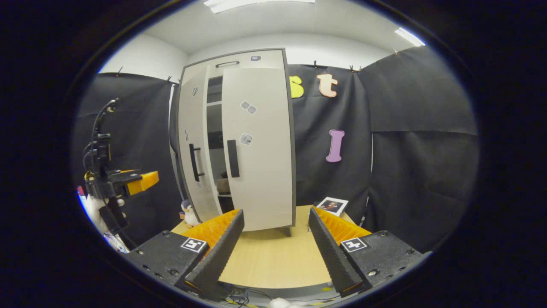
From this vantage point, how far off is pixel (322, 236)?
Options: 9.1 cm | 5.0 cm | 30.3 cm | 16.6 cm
9.1 cm
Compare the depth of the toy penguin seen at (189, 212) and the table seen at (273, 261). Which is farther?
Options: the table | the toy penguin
the toy penguin
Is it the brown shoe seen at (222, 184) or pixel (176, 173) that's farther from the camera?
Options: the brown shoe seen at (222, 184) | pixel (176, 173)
pixel (176, 173)
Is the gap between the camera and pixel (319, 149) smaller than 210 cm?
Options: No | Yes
Yes
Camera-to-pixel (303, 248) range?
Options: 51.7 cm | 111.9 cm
51.7 cm
